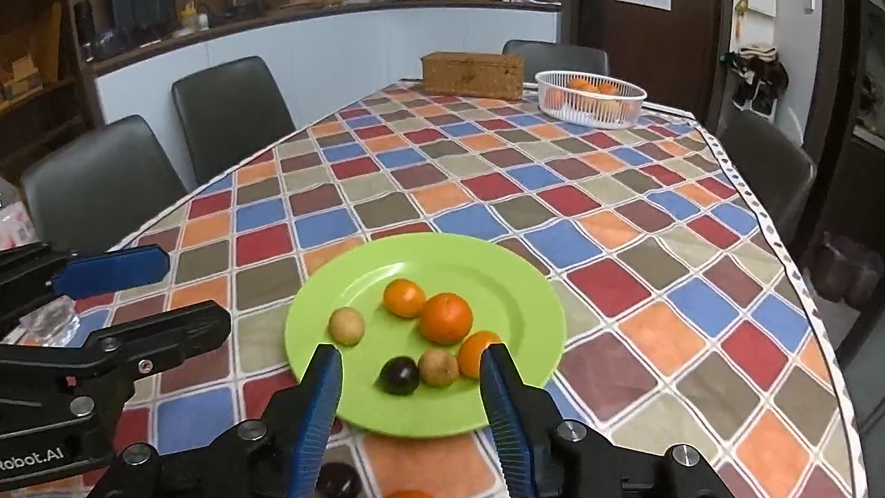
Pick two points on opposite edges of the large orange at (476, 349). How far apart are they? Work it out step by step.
True size ≈ 3.4 cm
Opposite edges: (461, 373), (489, 331)
Size in the image = sqrt((489 - 461)^2 + (373 - 331)^2) = 50 px
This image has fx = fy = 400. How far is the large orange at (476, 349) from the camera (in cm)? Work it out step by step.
Depth = focal length * true size / size in the image = 400 * 3.4 / 50 = 27.2 cm
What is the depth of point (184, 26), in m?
1.189
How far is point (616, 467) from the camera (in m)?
0.064
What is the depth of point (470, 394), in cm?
25.1
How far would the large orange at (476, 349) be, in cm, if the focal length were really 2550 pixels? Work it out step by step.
Depth = focal length * true size / size in the image = 2550 * 3.4 / 50 = 173.4 cm
